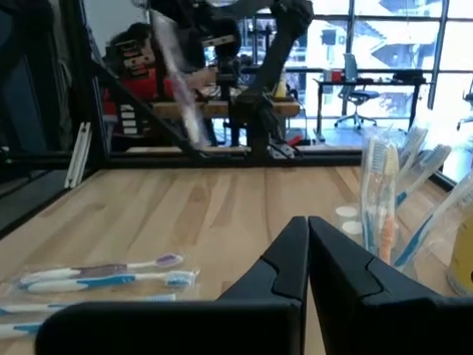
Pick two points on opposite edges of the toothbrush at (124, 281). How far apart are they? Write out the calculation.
Actual size: about 18.6 cm
Edge pixels: (21, 286), (195, 278)
Size in the image = sqrt((195 - 21)^2 + (286 - 278)^2) = 174 px
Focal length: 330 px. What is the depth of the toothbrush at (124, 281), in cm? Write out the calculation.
Distance from the camera = focal length * actual size / size in the image = 330 * 18.6 / 174 = 35.3 cm
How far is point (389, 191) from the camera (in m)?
0.284
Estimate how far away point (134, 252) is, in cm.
42.2
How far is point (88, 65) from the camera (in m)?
0.650
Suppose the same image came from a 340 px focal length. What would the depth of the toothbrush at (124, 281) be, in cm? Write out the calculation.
Distance from the camera = focal length * actual size / size in the image = 340 * 18.6 / 174 = 36.3 cm
